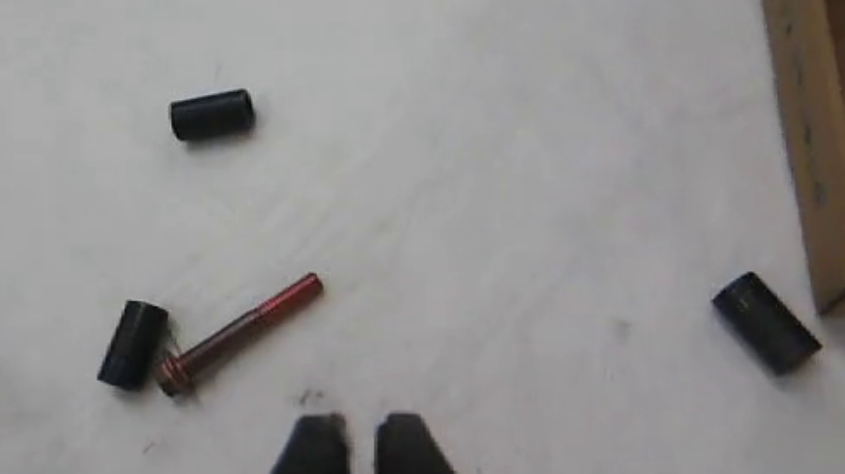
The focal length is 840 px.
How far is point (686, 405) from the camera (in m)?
0.281
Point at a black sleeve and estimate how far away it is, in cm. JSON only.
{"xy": [766, 322], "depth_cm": 27.0}
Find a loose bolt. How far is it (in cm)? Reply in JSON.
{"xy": [239, 331], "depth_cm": 31.6}
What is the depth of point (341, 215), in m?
0.329
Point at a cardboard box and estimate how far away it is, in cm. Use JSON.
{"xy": [814, 116], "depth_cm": 27.8}
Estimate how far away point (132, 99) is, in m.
0.368
